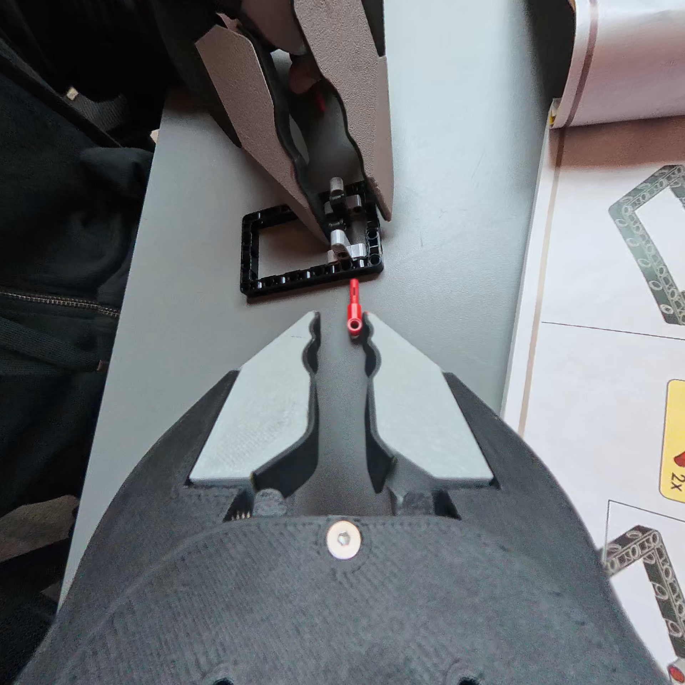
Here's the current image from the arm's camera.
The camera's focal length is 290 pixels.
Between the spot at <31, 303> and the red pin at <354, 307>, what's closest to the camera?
The red pin at <354, 307>.
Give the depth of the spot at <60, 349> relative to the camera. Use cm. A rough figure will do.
19 cm.
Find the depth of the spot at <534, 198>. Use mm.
139 mm.
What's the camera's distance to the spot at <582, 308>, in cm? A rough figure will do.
12 cm.
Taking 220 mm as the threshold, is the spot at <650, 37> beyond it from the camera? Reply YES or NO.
NO.
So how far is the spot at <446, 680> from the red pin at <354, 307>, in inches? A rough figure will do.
5 in.
